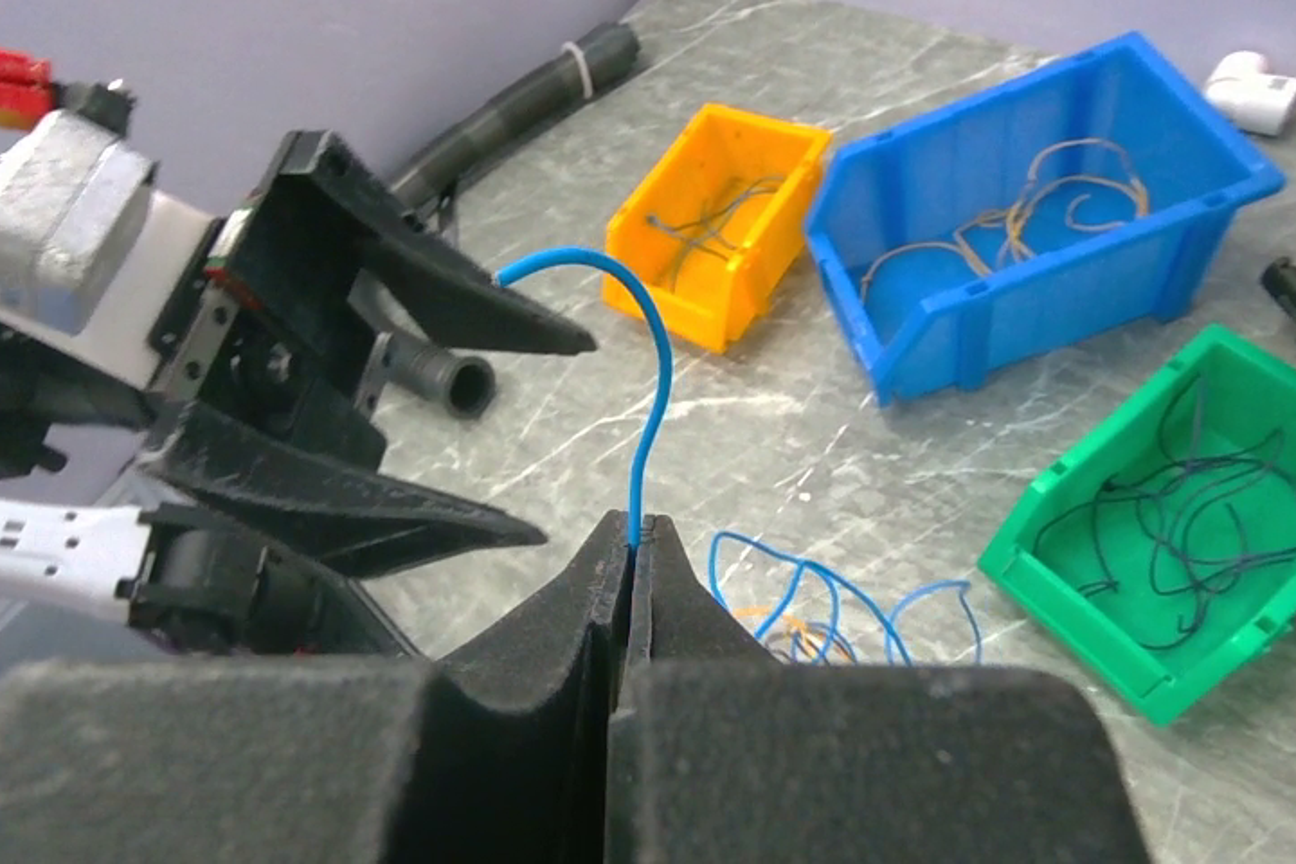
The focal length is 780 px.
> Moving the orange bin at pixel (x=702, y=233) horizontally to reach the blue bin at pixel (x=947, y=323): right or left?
right
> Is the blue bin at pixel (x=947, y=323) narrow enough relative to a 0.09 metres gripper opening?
no
